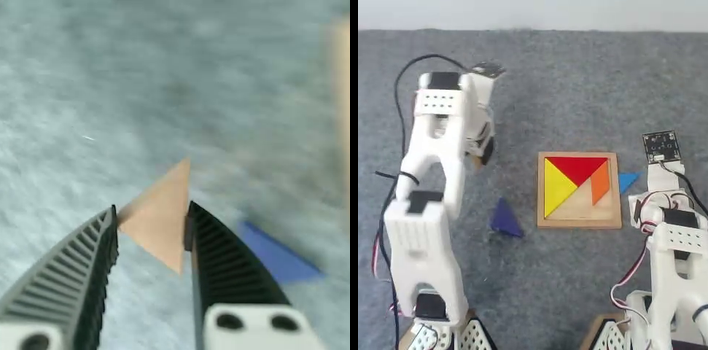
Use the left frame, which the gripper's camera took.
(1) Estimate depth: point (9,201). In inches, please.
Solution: 6.5
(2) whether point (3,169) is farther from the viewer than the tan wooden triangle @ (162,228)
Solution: yes
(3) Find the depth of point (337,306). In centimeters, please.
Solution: 23.1
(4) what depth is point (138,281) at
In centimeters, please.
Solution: 20.1
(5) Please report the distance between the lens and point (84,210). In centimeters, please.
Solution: 17.1
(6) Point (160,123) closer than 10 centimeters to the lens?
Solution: no
